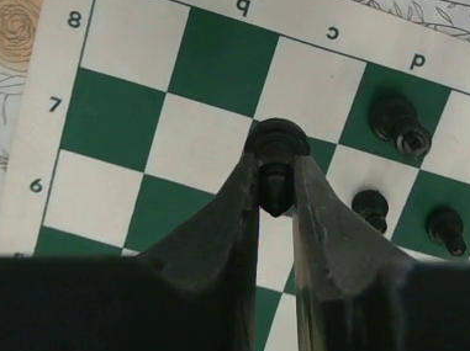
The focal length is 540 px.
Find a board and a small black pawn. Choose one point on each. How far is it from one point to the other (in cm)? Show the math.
Board: pixel (194, 47), depth ≈ 21.4 cm
Small black pawn: pixel (444, 228), depth ≈ 22.6 cm
Offset across the image ≈ 12.9 cm
Depth offset = 22.6 - 21.4 = 1.2 cm
Distance = √(offset across the image² + depth offset²) = √(12.9² + 1.2²) = 13.0 cm
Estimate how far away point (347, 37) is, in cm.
21.4
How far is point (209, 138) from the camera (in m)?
0.223
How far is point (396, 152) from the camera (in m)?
0.228
